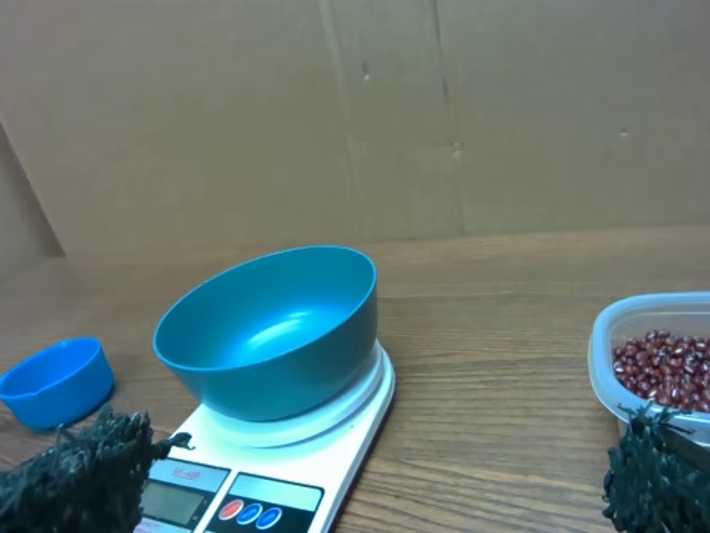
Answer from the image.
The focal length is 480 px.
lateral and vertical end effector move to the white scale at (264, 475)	left: 3 in, down: 7 in
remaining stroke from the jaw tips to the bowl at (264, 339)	11 in
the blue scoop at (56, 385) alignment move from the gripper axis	left: 11 in, down: 8 in
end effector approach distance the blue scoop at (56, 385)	10 in
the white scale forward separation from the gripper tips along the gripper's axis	6 in
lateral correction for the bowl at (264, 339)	left
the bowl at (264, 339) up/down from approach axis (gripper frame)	down: 6 in
